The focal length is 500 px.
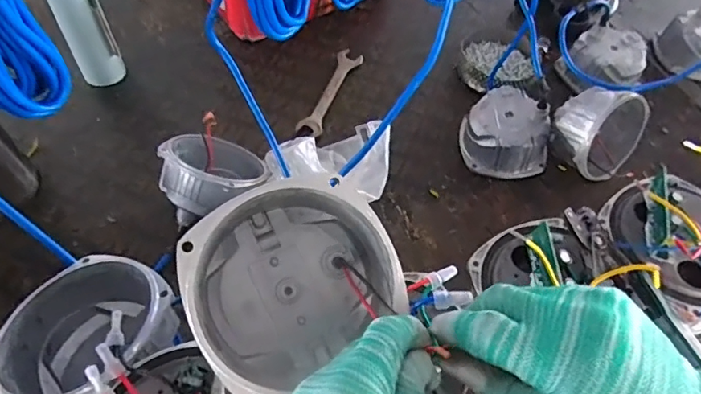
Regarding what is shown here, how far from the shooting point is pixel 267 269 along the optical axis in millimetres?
377

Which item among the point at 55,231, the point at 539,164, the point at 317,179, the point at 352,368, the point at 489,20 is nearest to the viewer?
the point at 352,368

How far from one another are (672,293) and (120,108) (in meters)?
0.81

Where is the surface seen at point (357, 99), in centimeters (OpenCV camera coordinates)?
(1.2, -16.7, 86.4)

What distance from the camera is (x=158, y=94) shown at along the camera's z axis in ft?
2.79

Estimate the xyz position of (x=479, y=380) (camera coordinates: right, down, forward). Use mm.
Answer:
(73, 104, 287)

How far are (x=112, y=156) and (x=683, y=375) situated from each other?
756 mm

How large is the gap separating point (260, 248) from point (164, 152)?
0.32 meters

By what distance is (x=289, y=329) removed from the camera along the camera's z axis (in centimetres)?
37.1

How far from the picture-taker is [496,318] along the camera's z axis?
269mm

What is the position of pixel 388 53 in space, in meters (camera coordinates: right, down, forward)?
(0.071, -0.266, 0.934)

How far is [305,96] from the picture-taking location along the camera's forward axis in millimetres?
856

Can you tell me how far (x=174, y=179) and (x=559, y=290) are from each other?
49.6 cm

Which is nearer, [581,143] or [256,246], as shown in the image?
[256,246]

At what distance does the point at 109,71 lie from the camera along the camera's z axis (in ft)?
2.75

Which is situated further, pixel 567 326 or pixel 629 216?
pixel 629 216

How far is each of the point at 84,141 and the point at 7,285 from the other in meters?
0.25

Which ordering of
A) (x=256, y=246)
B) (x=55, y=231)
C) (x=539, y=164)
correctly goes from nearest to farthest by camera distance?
(x=256, y=246)
(x=55, y=231)
(x=539, y=164)

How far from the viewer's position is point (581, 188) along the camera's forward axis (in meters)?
0.78

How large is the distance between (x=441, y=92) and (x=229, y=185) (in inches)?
18.89

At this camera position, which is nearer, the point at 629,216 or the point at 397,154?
the point at 629,216

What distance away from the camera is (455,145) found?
81.2 centimetres

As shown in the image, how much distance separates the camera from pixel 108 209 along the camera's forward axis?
2.341 ft
